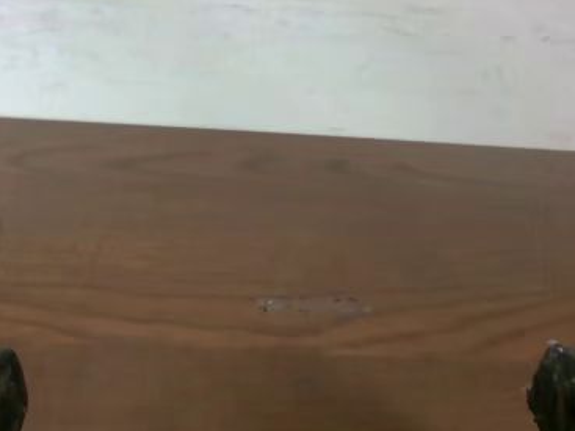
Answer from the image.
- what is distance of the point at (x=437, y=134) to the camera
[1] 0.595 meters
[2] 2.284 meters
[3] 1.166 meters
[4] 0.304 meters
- 1
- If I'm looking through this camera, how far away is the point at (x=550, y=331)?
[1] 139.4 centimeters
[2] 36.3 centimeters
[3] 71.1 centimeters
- 2
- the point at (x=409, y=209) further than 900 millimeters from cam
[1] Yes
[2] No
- 2
